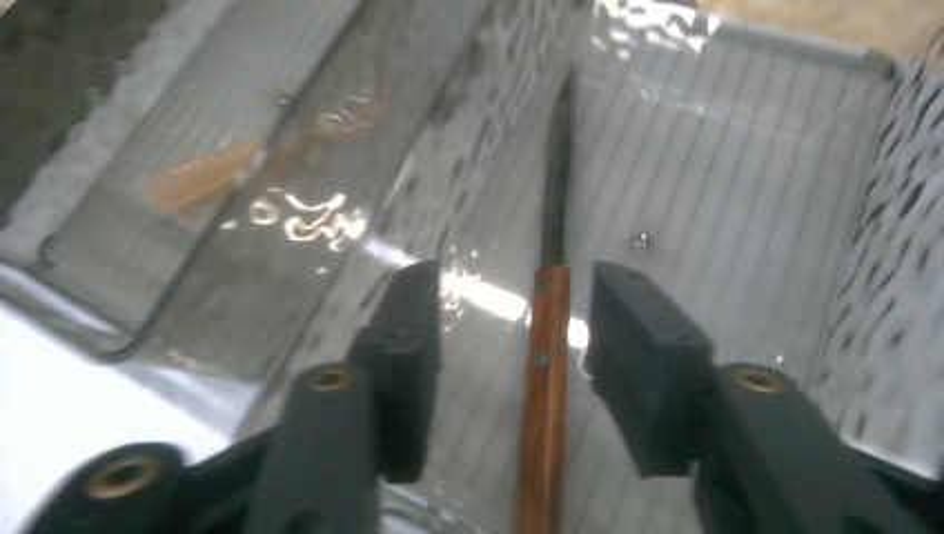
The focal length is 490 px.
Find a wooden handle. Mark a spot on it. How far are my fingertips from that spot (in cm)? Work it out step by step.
Where the fingertips would meet: at (509, 295), depth: about 11.2 cm
Wooden handle: at (546, 388), depth: about 18.2 cm
Forward = object depth - fingertip depth = 18.2 - 11.2 = 7.0 cm
Right of the fingertips: about 1.9 cm
Down from the fingertips: about 3.9 cm
Distance = sqrt(forward^2 + right^2 + down^2) = sqrt(7.0^2 + 1.9^2 + 3.9^2) = 8.2 cm
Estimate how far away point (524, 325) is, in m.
0.20
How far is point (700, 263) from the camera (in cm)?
19.7
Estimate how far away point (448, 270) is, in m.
0.21
